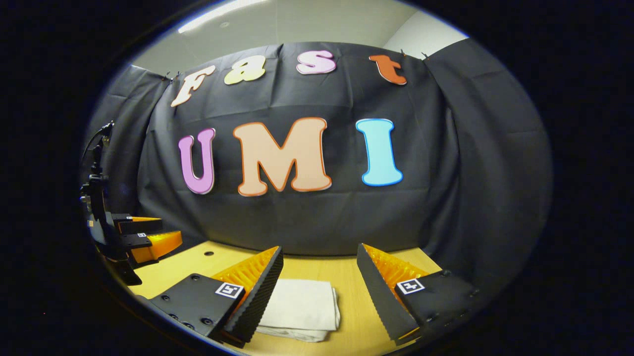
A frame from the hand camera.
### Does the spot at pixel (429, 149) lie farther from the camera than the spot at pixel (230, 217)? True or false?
false

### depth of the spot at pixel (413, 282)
2.4 inches

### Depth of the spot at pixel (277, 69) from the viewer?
23.1 inches

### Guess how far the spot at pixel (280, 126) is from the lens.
23.7 inches

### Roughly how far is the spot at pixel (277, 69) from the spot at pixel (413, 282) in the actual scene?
35.9 inches

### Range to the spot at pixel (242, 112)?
23.8 inches

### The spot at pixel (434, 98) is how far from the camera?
20.9 inches

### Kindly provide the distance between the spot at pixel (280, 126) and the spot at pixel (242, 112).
8.5 inches

